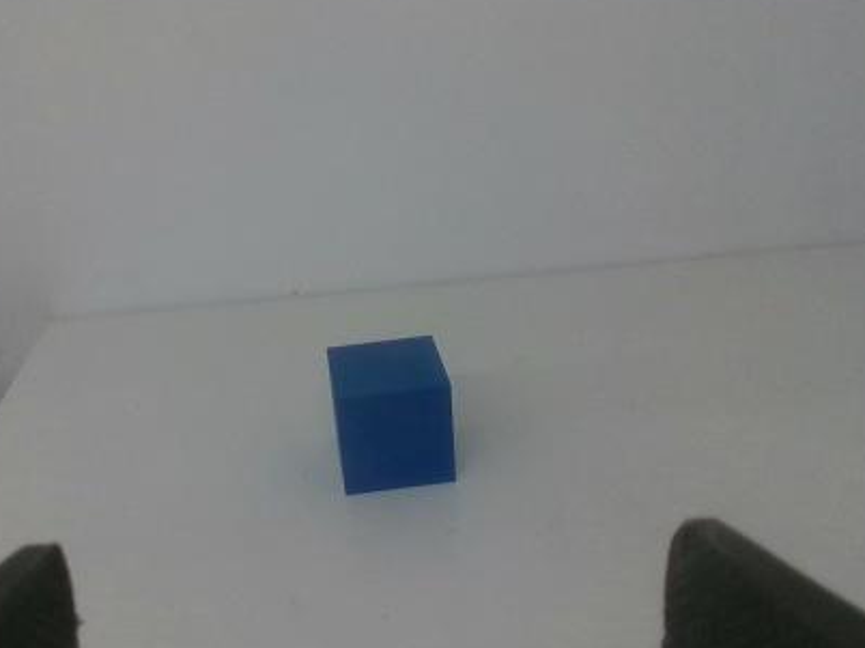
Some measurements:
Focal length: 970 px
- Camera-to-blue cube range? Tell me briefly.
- Looks like 0.418 metres.
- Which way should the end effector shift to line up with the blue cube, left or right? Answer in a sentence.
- Pretty sure it's right.
